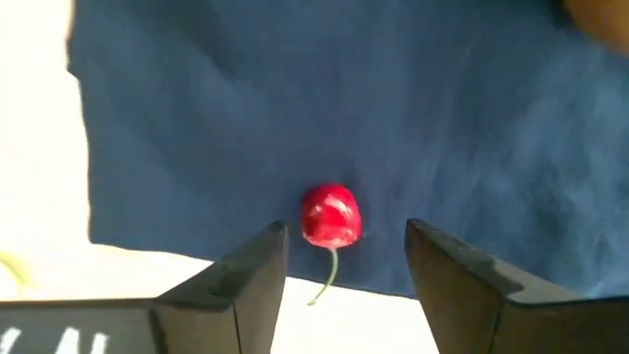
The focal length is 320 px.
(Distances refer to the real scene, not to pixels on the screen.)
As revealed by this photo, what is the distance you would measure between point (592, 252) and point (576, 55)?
0.071m

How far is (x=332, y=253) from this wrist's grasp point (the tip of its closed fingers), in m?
0.024

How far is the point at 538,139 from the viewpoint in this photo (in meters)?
0.110

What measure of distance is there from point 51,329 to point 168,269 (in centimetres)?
11.5

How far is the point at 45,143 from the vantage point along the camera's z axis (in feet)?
0.428

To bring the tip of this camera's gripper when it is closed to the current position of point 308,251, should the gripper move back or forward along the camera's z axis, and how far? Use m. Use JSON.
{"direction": "forward", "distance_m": 0.023}

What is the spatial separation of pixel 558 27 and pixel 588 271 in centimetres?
8.8

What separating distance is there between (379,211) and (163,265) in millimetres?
98

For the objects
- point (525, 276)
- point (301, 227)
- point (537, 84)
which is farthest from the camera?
point (301, 227)

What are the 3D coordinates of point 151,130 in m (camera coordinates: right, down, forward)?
(-0.064, -0.018, 0.120)

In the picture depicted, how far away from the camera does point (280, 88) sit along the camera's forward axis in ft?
0.360

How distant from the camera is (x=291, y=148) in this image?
0.118m

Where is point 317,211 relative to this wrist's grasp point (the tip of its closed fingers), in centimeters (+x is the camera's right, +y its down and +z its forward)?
(-1.2, -0.6, 0.7)

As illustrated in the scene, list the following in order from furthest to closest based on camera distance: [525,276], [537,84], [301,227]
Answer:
[301,227]
[537,84]
[525,276]

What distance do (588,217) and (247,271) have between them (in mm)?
122

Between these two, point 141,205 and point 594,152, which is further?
point 141,205

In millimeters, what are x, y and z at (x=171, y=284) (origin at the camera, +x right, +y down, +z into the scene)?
(-68, 48, 145)

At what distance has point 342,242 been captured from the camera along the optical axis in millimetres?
117

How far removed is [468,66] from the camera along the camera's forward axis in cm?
10.5

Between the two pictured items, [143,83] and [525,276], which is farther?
[143,83]

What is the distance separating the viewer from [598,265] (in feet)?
0.384

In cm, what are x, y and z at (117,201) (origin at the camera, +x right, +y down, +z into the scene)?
(-8.4, 0.9, 13.1)

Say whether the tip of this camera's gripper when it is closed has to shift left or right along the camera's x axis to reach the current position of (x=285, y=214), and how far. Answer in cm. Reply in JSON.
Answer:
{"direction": "left", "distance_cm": 2.5}

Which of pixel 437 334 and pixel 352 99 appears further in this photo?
pixel 352 99

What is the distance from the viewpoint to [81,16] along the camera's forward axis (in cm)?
11.0

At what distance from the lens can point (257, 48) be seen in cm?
10.5

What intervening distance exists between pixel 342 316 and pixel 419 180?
70 millimetres
